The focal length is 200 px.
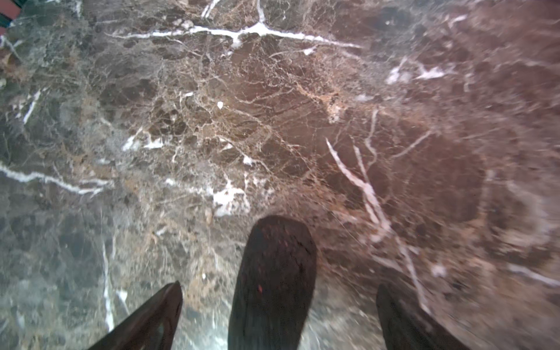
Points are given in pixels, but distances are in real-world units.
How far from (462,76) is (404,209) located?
111mm

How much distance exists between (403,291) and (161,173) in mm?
208

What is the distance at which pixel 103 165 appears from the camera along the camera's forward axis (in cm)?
19.0

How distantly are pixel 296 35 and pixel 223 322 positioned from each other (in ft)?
0.78

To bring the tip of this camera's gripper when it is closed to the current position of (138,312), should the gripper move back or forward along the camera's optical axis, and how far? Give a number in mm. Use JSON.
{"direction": "back", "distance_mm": 21}

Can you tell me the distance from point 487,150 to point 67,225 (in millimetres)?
352

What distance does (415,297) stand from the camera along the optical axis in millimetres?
127

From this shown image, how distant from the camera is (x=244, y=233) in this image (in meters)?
0.15

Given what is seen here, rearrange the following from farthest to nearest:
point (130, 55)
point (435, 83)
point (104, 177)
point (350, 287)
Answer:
point (130, 55) > point (104, 177) > point (435, 83) > point (350, 287)

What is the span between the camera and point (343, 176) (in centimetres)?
15.2

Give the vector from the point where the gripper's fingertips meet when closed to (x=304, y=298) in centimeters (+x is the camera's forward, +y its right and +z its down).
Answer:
(1.4, 1.6, 1.1)

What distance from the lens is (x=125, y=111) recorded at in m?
0.20

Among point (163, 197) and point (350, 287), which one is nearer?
point (350, 287)

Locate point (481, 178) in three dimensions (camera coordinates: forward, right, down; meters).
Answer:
(0.136, 0.142, -0.001)

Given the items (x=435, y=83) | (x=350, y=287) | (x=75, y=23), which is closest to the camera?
(x=350, y=287)

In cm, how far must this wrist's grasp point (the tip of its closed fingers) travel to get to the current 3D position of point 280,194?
7.4

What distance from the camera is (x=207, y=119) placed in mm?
183

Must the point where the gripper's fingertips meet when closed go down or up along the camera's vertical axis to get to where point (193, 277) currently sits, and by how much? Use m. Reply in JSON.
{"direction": "down", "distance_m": 0.020}

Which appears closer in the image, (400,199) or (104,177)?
(400,199)

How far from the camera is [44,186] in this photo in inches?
7.69

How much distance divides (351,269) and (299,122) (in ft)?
0.37

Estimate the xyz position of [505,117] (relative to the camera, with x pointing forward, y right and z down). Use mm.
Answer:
(143, 166, -43)

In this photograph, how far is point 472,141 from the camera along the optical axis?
14.3 cm

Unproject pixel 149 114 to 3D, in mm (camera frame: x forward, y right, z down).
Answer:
(195, -127, -60)

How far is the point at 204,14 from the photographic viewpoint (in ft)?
0.70

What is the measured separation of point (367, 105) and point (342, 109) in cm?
2.0
